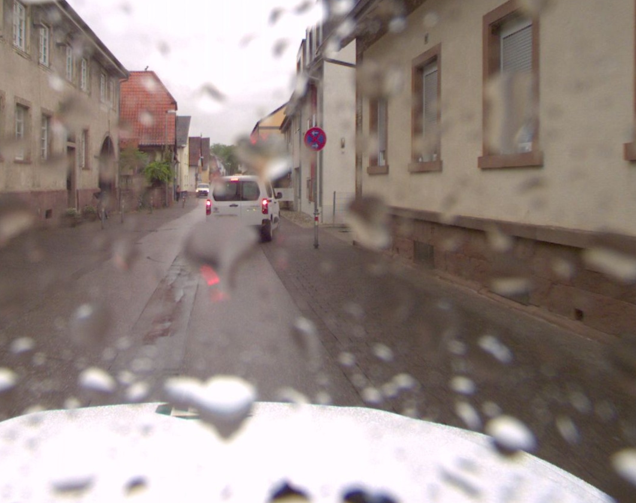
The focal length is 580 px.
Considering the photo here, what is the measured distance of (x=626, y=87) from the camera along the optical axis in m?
5.87

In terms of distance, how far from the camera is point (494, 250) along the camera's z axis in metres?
8.31

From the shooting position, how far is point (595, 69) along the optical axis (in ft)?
20.4

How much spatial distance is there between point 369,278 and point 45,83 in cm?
1221

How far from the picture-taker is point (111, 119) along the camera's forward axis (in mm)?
25675

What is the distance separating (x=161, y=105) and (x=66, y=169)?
906 inches

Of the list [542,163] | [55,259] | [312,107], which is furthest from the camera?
[312,107]

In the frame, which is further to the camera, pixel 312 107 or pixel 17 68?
pixel 312 107

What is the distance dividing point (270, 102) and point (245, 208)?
9.52 feet

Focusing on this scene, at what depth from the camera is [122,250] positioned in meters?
12.8

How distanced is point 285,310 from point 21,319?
3093 millimetres

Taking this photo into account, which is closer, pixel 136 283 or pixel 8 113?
pixel 136 283

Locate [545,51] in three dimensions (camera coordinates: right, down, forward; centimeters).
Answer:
(246, -224, 699)

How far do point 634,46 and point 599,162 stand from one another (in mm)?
1105

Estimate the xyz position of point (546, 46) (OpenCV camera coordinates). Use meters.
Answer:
(2.46, -2.28, 6.96)

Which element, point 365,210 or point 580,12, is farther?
point 365,210

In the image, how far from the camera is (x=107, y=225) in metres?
19.4

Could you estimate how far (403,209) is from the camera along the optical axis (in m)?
11.4

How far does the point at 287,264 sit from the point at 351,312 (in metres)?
4.38

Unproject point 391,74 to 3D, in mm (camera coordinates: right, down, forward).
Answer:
(1412, -3626, 12262)

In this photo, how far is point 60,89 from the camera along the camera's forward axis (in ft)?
57.9

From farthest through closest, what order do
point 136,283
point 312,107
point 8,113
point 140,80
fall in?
point 140,80 → point 312,107 → point 8,113 → point 136,283

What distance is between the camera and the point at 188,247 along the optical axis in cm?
1527
